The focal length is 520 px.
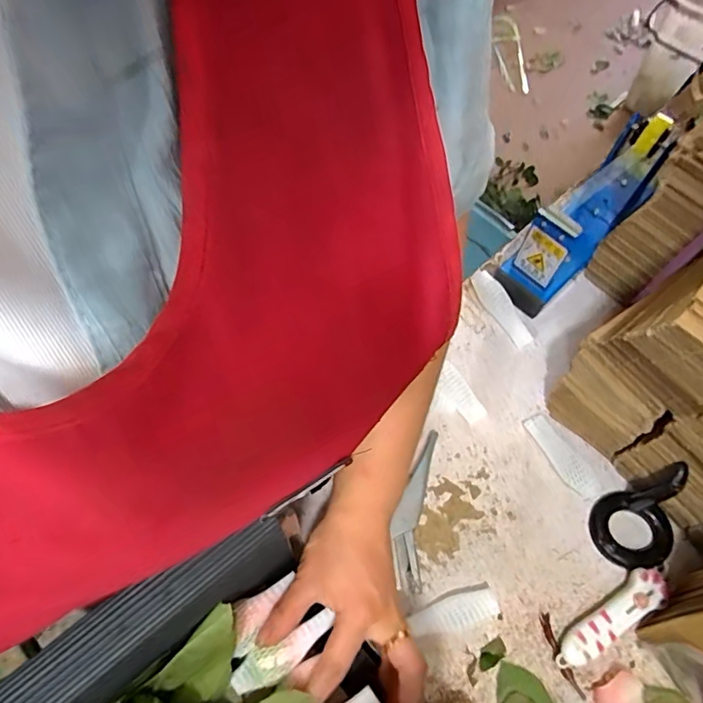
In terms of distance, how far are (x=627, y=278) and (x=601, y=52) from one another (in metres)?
2.369

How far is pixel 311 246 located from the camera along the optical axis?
0.518 ft

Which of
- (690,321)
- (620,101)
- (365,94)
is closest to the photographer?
(365,94)

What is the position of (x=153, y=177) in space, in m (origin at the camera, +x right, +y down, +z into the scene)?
(-0.050, -0.043, 0.136)

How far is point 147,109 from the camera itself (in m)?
0.132

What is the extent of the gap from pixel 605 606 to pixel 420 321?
1.175 ft

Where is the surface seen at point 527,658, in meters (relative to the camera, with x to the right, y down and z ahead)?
(0.147, 0.256, 0.413)

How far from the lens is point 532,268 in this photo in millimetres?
533

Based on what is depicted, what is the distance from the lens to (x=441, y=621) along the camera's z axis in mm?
424

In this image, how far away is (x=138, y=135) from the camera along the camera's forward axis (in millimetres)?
133

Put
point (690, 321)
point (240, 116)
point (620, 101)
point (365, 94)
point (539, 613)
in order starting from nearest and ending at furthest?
point (240, 116) < point (365, 94) < point (690, 321) < point (539, 613) < point (620, 101)

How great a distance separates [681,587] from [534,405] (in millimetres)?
200

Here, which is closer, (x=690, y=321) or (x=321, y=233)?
(x=321, y=233)

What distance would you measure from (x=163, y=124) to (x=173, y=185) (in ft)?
0.046

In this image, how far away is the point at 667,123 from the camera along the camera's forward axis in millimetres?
508

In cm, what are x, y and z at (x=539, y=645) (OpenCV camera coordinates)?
(15.8, 24.8, 41.8)

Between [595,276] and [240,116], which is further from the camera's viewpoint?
[595,276]

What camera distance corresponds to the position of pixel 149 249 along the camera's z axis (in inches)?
5.50

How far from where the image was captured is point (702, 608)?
389 millimetres

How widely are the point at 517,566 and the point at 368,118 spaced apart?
0.411m

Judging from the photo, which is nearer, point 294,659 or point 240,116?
point 240,116

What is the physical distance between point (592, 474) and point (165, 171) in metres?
0.461

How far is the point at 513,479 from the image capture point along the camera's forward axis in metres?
0.484
